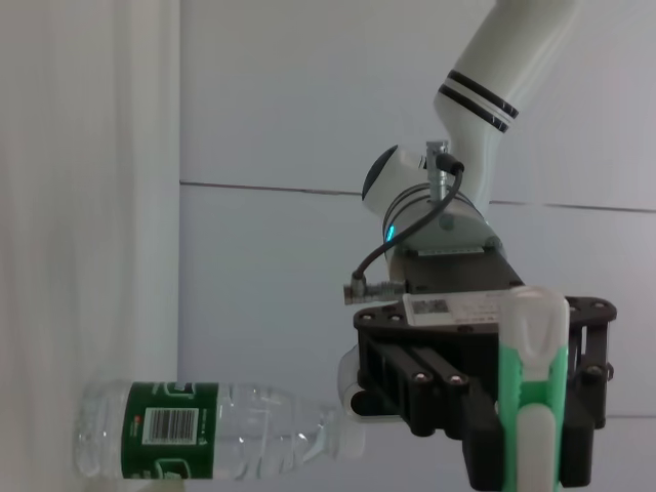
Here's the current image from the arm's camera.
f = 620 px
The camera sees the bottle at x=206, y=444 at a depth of 0.38 m.
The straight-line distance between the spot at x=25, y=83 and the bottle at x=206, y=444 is 0.22 m.
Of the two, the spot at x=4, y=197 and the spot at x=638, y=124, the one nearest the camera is the spot at x=4, y=197.
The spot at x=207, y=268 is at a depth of 0.87 m.
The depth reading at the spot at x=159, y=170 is 0.65 m.
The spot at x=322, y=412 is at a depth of 0.41 m.
